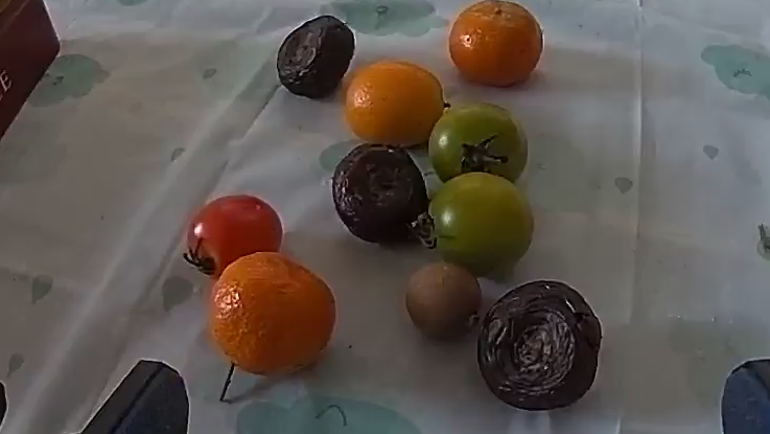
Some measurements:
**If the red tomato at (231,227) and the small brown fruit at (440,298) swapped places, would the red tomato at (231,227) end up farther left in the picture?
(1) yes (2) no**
2

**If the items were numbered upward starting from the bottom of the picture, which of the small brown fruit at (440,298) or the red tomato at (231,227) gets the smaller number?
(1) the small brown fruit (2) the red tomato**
1

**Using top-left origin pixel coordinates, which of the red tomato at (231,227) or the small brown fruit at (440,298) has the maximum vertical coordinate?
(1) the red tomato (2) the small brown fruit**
2

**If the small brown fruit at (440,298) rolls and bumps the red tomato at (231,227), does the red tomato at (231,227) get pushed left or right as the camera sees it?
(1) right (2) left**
2

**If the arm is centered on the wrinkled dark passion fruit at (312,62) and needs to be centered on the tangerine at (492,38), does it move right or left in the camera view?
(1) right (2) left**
1

